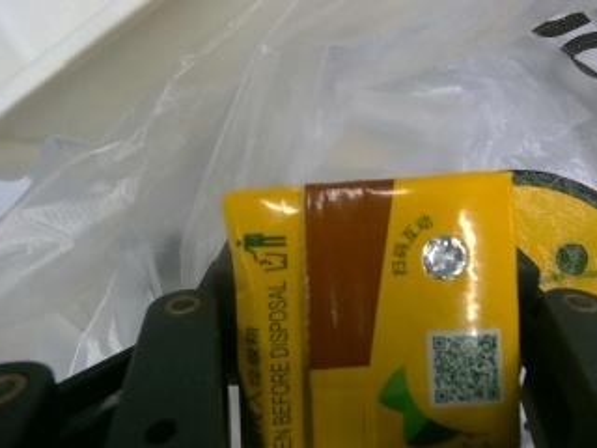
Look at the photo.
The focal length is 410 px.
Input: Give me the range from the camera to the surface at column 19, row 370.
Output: 6.4cm.
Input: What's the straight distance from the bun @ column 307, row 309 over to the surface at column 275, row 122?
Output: No bun in this image.
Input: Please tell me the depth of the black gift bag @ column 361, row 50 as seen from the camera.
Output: No black gift bag visible.
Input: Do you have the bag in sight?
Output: Yes.
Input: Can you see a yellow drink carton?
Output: Yes.
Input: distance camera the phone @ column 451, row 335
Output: Not in this picture.
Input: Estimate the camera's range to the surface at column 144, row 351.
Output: 6.4cm.
